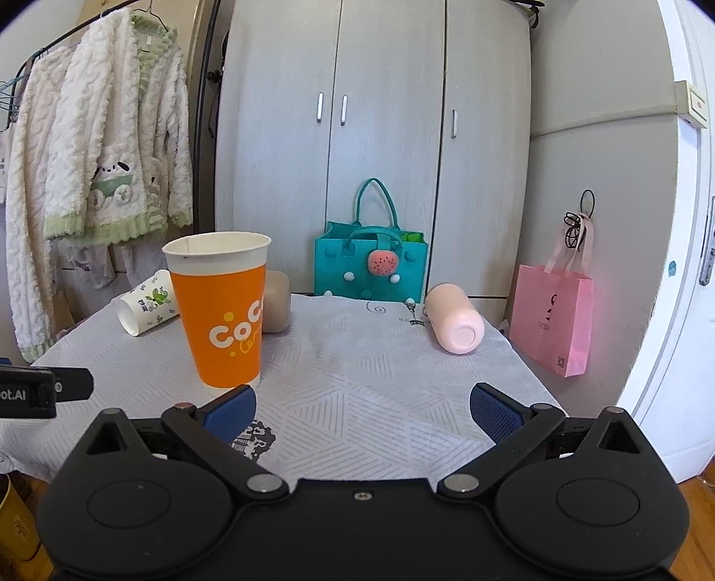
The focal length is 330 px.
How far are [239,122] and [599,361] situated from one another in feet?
3.95

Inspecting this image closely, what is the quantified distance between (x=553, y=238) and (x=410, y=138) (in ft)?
1.82

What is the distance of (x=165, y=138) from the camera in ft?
2.43

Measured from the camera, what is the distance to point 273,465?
21.0 centimetres

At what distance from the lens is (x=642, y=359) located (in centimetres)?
55.2

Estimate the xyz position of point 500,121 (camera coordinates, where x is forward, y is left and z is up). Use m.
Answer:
(0.933, -0.472, 0.650)

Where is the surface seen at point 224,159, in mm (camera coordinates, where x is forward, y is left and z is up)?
(875, 418, 462)

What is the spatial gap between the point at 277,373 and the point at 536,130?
3.966 feet

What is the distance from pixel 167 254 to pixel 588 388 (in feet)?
3.03

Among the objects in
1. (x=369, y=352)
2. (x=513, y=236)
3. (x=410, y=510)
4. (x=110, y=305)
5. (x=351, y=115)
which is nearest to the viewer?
(x=410, y=510)

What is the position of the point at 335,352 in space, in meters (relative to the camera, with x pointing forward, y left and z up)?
(0.366, 0.029, -0.045)

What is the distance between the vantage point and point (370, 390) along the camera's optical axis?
30.4 centimetres

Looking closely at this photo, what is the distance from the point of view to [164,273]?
0.38 meters

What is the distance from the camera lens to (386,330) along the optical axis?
437 mm

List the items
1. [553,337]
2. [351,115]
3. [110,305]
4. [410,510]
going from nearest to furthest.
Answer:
[410,510]
[110,305]
[553,337]
[351,115]

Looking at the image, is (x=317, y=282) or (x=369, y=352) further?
(x=317, y=282)

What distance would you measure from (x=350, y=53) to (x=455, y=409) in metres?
1.02

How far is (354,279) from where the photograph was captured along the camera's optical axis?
2.874 feet

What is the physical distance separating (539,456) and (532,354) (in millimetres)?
948

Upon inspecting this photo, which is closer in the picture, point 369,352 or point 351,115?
point 369,352

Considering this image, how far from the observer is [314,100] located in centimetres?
84.6

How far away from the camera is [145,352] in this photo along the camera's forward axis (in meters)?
0.32
